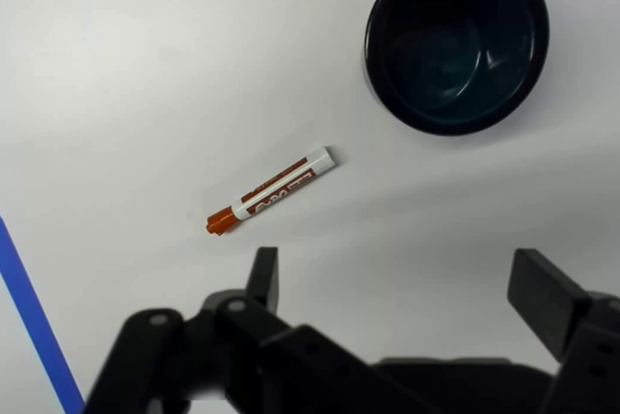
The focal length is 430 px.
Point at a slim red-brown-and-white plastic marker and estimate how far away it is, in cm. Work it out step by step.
Location: (270, 190)
Edges: (208, 232), (329, 155)
Size in the image = √((329 − 208)² + (232 − 155)²) = 143 px
True size ≈ 12.2 cm
Depth = focal length × true size ÷ size in the image = 430 × 12.2 ÷ 143 = 36.7 cm
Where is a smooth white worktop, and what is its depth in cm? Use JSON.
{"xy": [108, 131], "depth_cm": 35.8}
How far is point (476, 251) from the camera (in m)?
0.376
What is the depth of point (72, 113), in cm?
35.5
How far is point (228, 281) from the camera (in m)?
0.391
